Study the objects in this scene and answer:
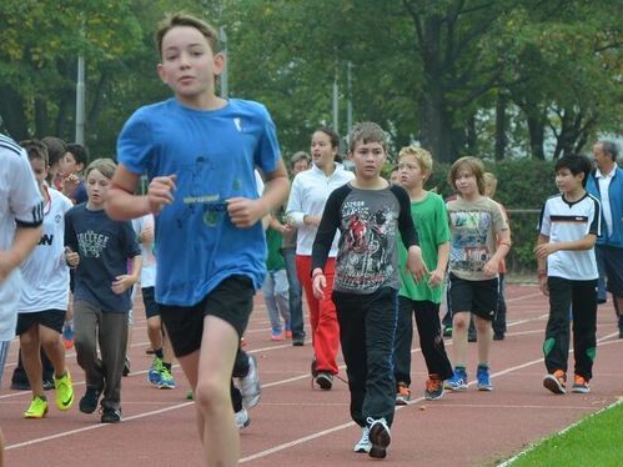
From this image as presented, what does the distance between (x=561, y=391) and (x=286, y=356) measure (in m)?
5.28

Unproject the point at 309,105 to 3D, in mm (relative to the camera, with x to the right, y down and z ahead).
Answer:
(-96, -4921, 68501)

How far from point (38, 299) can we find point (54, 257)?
32cm

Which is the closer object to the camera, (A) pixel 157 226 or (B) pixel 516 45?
(A) pixel 157 226

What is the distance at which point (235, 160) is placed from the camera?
24.9 feet

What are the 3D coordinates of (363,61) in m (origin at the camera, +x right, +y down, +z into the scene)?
(1.42, -4.65, 48.24)

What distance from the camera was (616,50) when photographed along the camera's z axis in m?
54.7

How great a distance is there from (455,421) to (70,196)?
4.76m

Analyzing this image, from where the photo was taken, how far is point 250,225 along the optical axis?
749cm

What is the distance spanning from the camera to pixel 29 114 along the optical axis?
67.6m

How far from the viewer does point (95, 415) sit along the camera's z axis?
1281cm

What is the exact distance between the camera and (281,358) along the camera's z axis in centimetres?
1849

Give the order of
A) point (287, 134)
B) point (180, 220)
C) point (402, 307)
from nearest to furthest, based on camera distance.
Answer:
point (180, 220) → point (402, 307) → point (287, 134)

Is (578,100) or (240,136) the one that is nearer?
(240,136)

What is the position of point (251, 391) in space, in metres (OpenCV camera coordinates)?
(-0.31, 0.81, 9.17)

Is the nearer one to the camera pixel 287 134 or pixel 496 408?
pixel 496 408

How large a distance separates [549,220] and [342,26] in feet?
109

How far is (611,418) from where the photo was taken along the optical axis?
1138 cm

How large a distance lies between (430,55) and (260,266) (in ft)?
135

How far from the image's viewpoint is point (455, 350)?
14.4 m

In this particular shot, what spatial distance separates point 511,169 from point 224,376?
32.9 m

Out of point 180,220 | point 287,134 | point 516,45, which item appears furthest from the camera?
point 287,134

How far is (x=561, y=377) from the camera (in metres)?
14.1
